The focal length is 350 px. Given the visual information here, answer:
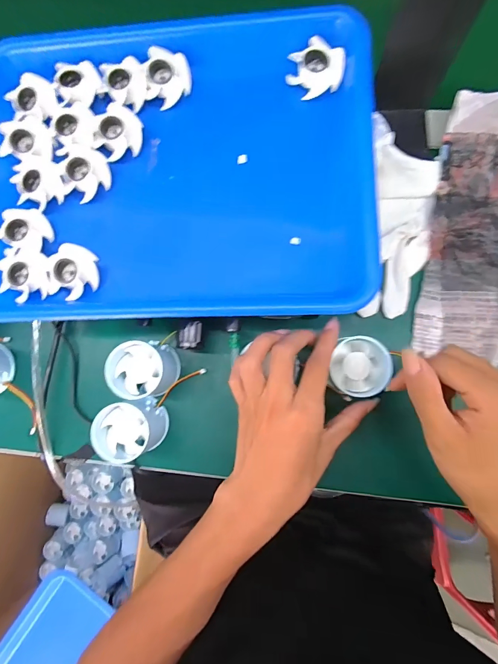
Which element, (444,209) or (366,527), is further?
(366,527)

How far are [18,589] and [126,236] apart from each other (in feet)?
3.29

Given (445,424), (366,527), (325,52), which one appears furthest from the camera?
(366,527)

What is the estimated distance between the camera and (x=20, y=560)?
0.85 meters

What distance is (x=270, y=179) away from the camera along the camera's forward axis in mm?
307

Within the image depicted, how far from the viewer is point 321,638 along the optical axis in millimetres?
271

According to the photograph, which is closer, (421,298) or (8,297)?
(8,297)

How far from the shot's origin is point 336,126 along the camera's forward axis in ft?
0.94

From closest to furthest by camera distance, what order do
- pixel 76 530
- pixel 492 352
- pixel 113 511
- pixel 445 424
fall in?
pixel 445 424
pixel 492 352
pixel 113 511
pixel 76 530

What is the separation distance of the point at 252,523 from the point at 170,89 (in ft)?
1.20

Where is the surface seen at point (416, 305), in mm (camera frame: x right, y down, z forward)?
(163, -25, 337)

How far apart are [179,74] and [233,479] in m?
0.35

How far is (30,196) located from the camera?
0.30 metres

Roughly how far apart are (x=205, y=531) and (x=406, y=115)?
1.415 feet

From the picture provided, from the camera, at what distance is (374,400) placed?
0.29m

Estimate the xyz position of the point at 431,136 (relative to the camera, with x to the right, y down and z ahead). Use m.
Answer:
(0.183, -0.196, 0.347)

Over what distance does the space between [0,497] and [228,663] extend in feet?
2.42

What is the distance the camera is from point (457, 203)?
337 millimetres

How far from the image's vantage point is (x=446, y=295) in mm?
336

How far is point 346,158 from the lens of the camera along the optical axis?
0.28m

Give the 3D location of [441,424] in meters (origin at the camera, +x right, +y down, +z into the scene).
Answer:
(0.124, 0.060, 0.224)

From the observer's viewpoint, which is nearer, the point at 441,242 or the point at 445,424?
the point at 445,424

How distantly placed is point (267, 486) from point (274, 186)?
9.70 inches
